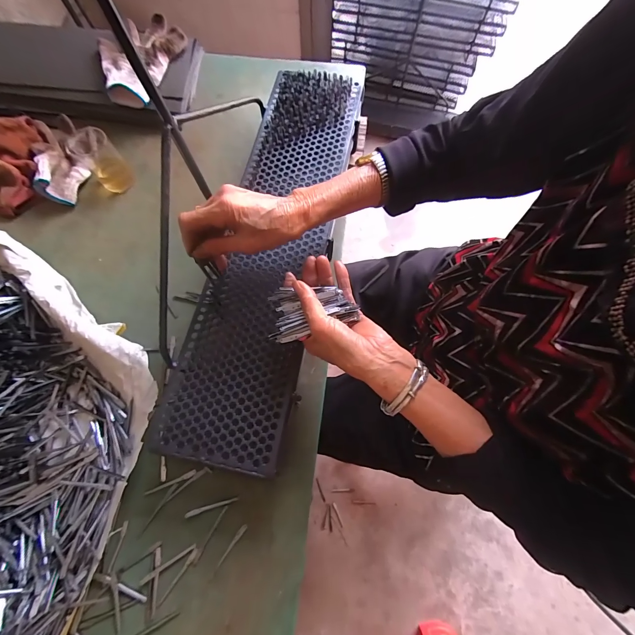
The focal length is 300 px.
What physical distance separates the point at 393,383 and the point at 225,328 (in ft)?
0.693

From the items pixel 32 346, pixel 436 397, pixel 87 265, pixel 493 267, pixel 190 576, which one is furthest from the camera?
pixel 87 265

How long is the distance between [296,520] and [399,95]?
1636 millimetres

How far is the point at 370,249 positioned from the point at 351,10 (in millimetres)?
901

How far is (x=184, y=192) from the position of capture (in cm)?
49.0

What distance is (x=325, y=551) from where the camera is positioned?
87.7 cm

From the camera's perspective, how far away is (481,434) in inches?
10.88

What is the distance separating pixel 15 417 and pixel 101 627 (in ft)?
0.903

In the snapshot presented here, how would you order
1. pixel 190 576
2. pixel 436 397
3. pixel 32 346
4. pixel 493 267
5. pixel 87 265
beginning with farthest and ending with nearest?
pixel 87 265, pixel 32 346, pixel 190 576, pixel 493 267, pixel 436 397

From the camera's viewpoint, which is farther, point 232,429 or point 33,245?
point 33,245

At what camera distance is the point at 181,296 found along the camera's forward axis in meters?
0.466

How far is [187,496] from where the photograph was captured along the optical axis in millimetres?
386

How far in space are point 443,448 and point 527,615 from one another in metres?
1.014

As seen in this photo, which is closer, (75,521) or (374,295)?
(75,521)

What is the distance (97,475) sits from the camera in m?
0.390

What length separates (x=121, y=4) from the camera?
159.4 centimetres

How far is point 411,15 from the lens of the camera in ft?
3.523

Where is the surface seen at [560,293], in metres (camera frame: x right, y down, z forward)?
(0.177, -0.018, 0.222)

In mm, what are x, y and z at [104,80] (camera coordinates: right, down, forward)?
(-384, -426, 547)

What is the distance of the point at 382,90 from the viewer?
4.466 ft

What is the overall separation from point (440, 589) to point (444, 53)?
1.790 m

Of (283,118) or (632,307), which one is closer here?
(632,307)

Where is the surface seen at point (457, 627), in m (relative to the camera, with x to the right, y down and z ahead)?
(0.382, 0.846, 0.830)
